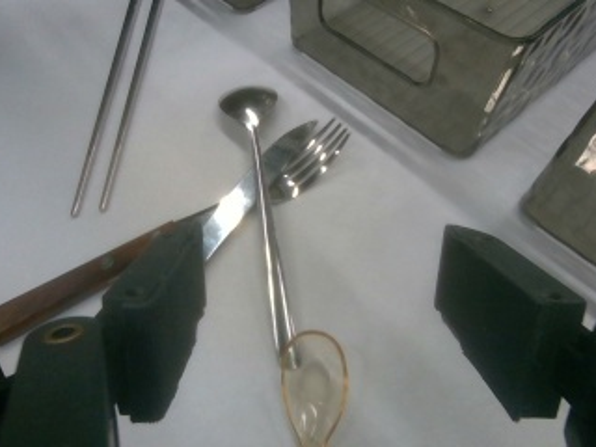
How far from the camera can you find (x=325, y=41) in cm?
25.7

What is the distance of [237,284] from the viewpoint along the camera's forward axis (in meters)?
0.196

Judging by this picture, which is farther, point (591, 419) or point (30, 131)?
point (30, 131)

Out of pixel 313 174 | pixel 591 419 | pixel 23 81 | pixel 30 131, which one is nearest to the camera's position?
pixel 591 419

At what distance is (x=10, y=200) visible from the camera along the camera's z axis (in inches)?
8.83

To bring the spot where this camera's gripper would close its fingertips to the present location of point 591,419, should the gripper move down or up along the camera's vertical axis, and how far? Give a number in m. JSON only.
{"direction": "down", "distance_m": 0.024}

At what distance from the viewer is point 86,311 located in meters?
0.189

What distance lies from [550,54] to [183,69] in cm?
22.0

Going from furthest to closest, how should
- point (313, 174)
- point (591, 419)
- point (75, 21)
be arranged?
point (75, 21) > point (313, 174) > point (591, 419)

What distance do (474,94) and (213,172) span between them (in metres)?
0.142

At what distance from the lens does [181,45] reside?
0.294 m

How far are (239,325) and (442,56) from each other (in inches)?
6.26

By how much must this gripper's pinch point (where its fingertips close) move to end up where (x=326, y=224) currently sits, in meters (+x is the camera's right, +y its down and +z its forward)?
(0.010, -0.006, 0.101)

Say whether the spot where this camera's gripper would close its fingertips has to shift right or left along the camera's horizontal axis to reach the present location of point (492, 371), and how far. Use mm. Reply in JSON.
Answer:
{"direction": "right", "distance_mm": 34}

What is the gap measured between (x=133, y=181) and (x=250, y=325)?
11.1cm

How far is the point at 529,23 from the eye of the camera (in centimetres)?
29.3

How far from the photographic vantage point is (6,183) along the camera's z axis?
0.230 meters

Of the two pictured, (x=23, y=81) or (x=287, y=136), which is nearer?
(x=287, y=136)

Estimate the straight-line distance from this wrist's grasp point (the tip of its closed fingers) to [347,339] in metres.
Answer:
0.085

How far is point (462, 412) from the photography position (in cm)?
16.6

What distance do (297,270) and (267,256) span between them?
0.016 metres

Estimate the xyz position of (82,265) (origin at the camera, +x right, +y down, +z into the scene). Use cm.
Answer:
(-10.3, 2.0, 19.1)

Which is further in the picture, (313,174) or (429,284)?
(313,174)

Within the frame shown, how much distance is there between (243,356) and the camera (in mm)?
178

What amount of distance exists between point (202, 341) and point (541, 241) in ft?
0.566

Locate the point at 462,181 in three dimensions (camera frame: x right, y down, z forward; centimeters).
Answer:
(9.0, -2.3, 22.5)

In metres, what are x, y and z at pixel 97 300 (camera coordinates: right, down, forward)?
(-0.096, 0.037, 0.190)
